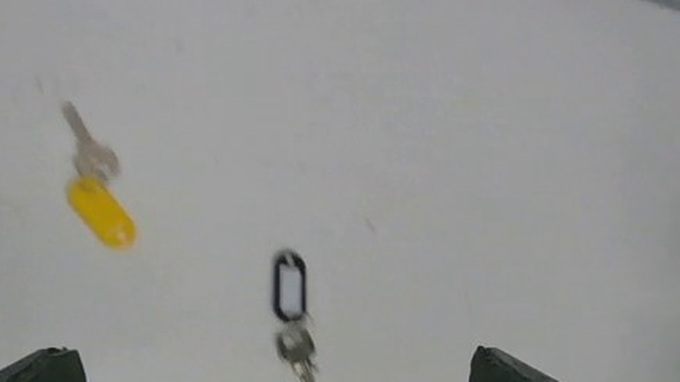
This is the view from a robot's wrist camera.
gap between jaw tips and the yellow tag (millimetres)? Tell me briefly.
Answer: It measures 279 mm.
